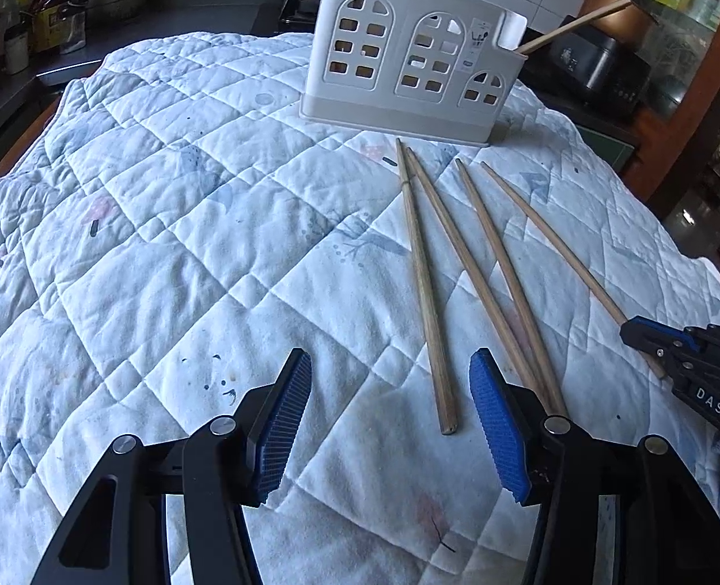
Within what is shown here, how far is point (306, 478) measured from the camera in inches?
4.87

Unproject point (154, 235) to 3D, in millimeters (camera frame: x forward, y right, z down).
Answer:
(178, -118, -30)

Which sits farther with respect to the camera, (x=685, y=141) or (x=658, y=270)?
(x=685, y=141)

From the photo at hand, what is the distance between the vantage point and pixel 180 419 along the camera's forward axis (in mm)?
125

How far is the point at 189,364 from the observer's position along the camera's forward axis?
14.0 centimetres

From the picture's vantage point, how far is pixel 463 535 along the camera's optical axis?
0.382 feet

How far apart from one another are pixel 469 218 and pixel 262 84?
25.6 cm

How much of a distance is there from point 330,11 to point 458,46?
4.24 inches

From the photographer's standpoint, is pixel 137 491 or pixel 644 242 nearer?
pixel 137 491

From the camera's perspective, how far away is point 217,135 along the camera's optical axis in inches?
9.67

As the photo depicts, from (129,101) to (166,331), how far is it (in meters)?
0.280

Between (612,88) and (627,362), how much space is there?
0.942 meters

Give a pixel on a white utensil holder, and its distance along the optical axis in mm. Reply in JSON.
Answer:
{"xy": [412, 60], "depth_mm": 241}

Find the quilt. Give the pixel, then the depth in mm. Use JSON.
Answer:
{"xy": [156, 239], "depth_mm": 176}

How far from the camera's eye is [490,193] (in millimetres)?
270

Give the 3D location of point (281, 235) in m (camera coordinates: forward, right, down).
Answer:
(0.195, -0.044, -0.031)

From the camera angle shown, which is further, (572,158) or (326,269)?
(572,158)

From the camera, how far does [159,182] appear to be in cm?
20.3

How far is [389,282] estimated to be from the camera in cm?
18.9
